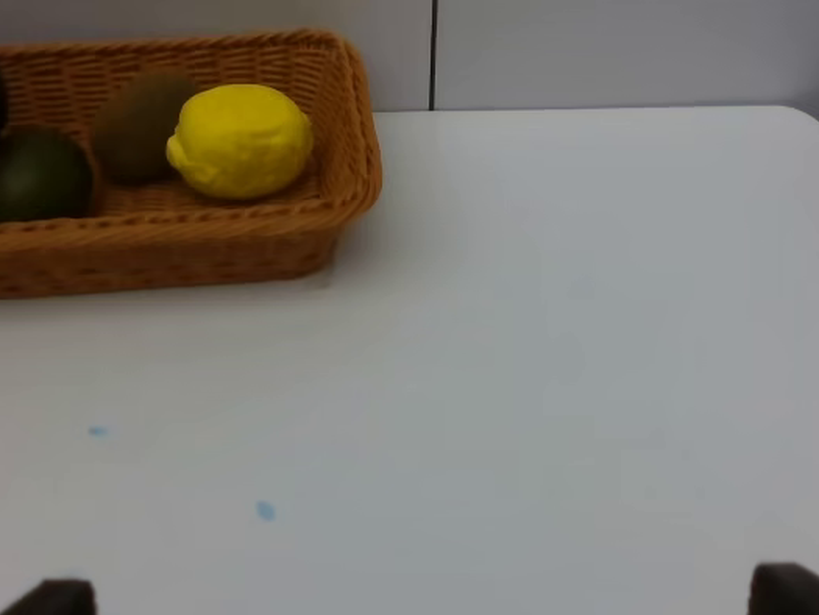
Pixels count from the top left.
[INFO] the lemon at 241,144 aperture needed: 8.4cm
